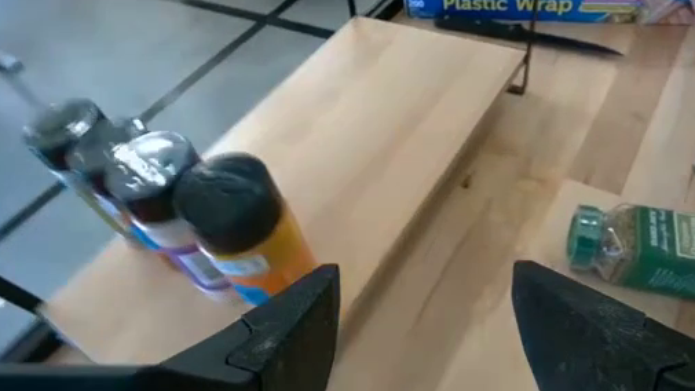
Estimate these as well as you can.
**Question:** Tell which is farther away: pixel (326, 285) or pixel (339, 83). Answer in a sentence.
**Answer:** Between pixel (326, 285) and pixel (339, 83), the one lying at greater depth is pixel (339, 83).

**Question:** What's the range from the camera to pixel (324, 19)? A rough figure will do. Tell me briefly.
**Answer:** The picture puts pixel (324, 19) at a depth of 88 inches.

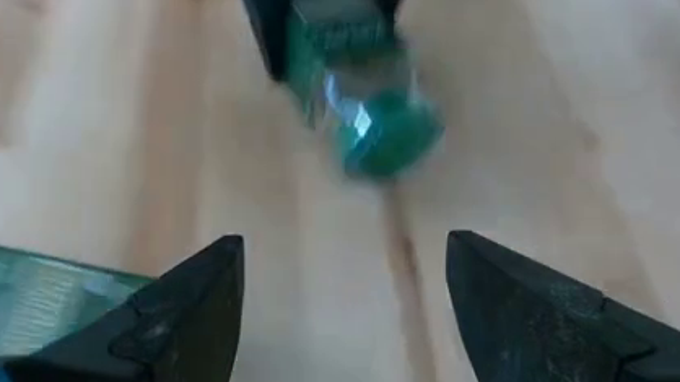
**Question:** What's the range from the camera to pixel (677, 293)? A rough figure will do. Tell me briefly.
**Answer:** The picture puts pixel (677, 293) at a depth of 9 inches.

